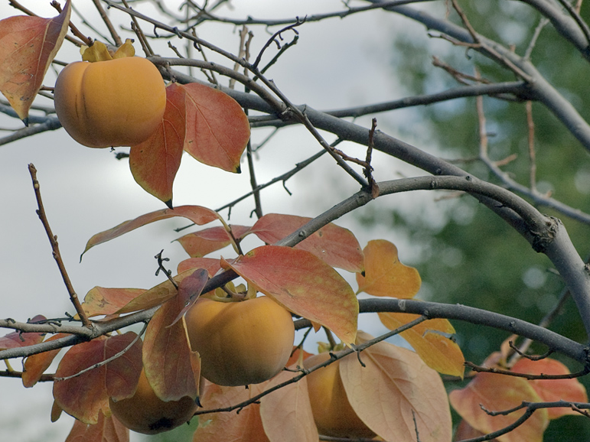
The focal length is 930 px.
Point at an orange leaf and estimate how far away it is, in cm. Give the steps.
Position in the image: (150, 217)
Endpoints: (87, 242), (213, 211)
Span in pixels = √((213 - 87)² + (242 - 211)²) = 130 px
Actual span ≈ 9.0 cm
Distance from the camera = focal length × actual span / span in pixels = 930 × 9.0 / 130 = 64.4 cm
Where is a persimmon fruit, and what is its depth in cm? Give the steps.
Position in the image: (110, 101)
Endpoints: (54, 104), (166, 98)
Span in pixels = √((166 - 54)² + (104 - 98)²) = 112 px
Actual span ≈ 7.1 cm
Distance from the camera = focal length × actual span / span in pixels = 930 × 7.1 / 112 = 59.0 cm
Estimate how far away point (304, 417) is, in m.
0.702
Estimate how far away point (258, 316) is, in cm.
59.1
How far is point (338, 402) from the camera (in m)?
0.711
